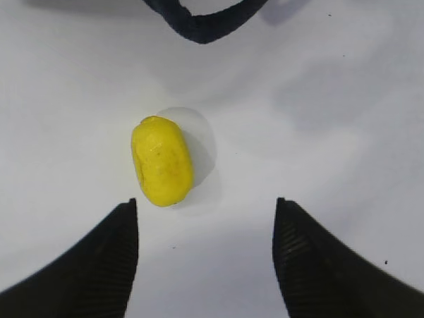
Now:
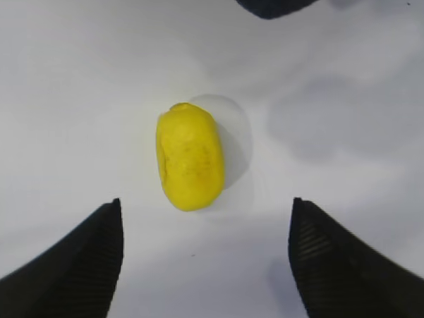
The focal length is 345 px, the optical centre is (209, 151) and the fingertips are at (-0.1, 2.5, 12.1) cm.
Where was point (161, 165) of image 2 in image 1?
[138, 169]
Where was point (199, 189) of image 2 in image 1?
[172, 186]
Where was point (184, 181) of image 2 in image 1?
[158, 180]
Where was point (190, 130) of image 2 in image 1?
[159, 137]
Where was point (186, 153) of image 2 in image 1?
[158, 156]
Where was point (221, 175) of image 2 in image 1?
[189, 173]
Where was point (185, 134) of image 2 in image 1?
[155, 141]
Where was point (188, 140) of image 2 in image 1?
[159, 146]
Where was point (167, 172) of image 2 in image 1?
[143, 174]
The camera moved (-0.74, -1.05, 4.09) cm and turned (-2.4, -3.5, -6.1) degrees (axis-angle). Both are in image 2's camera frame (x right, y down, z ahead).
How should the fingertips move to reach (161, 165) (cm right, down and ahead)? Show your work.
Same point in image 1: (138, 169)
Lens distortion: small
With the camera's turn undone = (138, 169) rotated by (2.4, 3.5, 6.1) degrees = (159, 148)
Shift in y = 148 - 165 = -17 px
Pixels from centre = 148 - 151 = -3 px
Depth = (focal length * move down - pixels from centre * move ahead) / shift = (345 * (-1.05) - (-3) * 4.09) / (-17) = (-362.25 - (-12.27)) / (-17) = -349.98 / (-17) = 20.6 cm
Right of the camera = (x - centre x) * depth / focal length = (161 - 209) * 20.6 / 345 = -2.9 cm
Down from the camera = (y - centre y) * depth / focal length = (165 - 151) * 20.6 / 345 = 0.8 cm
From the fingertips = (right, down, depth) - fingertips = (-2.9, 0.8, 20.6) - (-0.1, 2.5, 12.1) = (-2.8, -1.7, 8.5) cm
If I closed now, would that point be between the fingertips? no
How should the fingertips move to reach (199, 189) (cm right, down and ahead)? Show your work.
Same point in image 1: (172, 186)
Lens distortion: small
With the camera's turn undone = (172, 186) rotated by (2.4, 3.5, 6.1) degrees = (191, 168)
Shift in y = 168 - 189 = -21 px
Pixels from centre = 168 - 151 = 17 px
Depth = (focal length * move down - pixels from centre * move ahead) / shift = (345 * (-1.05) - 17 * 4.09) / (-21) = (-362.25 - 69.53) / (-21) = -431.78 / (-21) = 20.6 cm
Right of the camera = (x - centre x) * depth / focal length = (199 - 209) * 20.6 / 345 = -0.6 cm
Down from the camera = (y - centre y) * depth / focal length = (189 - 151) * 20.6 / 345 = 2.3 cm
From the fingertips = (right, down, depth) - fingertips = (-0.6, 2.3, 20.6) - (-0.1, 2.5, 12.1) = (-0.5, -0.2, 8.5) cm
If I closed now, would that point be between the fingertips? no
